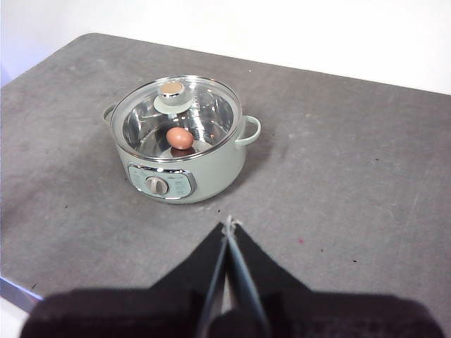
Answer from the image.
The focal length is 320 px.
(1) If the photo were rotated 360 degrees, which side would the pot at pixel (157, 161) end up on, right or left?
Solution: Left
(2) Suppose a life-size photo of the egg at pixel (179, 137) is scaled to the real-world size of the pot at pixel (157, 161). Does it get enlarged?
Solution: Yes
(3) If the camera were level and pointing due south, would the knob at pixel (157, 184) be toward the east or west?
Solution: East
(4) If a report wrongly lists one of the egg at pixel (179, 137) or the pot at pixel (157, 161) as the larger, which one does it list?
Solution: The egg
